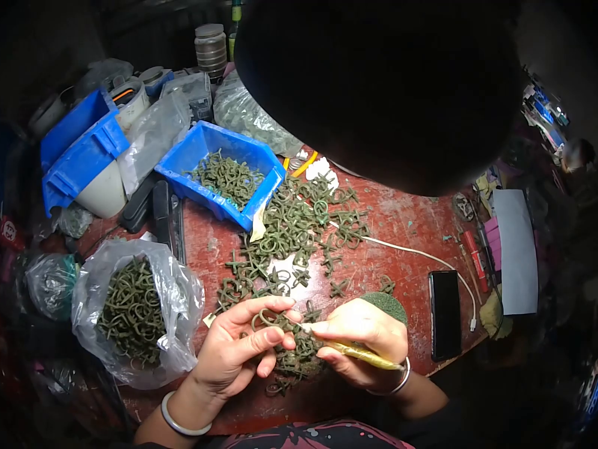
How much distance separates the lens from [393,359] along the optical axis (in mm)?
166

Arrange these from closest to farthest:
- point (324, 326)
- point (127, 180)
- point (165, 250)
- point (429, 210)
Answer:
point (324, 326), point (165, 250), point (127, 180), point (429, 210)

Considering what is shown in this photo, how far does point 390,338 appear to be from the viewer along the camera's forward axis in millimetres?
166

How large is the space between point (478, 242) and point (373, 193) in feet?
0.939

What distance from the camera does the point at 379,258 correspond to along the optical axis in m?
0.370

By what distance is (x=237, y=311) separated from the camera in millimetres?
215

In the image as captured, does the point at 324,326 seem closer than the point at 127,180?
Yes

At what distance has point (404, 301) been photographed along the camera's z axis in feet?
1.126

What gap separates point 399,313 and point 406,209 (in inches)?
8.06

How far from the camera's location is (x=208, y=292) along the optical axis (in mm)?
311

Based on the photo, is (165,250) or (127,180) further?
(127,180)

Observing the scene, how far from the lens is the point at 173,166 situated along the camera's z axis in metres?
0.328

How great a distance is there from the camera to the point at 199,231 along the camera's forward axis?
0.348 m

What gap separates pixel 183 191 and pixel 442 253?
0.492 m

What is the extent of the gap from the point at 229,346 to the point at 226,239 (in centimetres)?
19.2

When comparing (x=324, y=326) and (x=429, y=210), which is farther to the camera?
(x=429, y=210)

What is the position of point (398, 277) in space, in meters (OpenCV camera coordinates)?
(0.170, 0.089, 0.359)

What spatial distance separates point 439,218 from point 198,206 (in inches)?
18.66

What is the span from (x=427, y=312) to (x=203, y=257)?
1.278 feet

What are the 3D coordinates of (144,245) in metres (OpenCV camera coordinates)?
(-0.175, 0.022, 0.219)

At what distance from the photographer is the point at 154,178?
33.5 cm

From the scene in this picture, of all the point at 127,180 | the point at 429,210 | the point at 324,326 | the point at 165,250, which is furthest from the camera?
the point at 429,210

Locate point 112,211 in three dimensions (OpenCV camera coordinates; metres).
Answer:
(-0.349, -0.029, 0.326)
